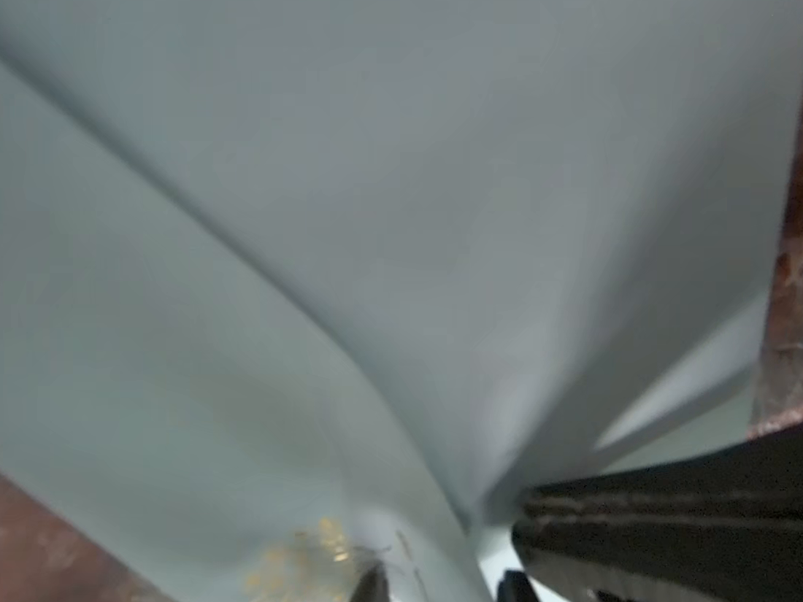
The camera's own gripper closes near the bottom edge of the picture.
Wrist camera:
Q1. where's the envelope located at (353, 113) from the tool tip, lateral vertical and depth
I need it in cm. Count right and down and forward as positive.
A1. (-1.0, -8.3, -0.7)

